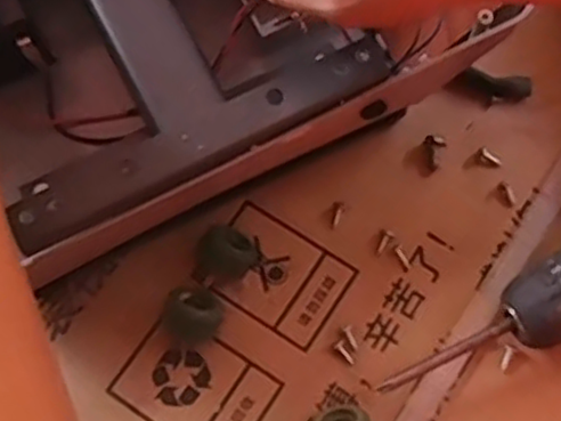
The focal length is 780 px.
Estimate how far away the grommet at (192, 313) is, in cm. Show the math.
Opposite edges: (161, 317), (224, 317)
Physical size ≈ 3.0 cm
Size in the image = 224 − 161 = 63 px
Depth = focal length × physical size / size in the image = 780 × 3.0 / 63 = 37.1 cm
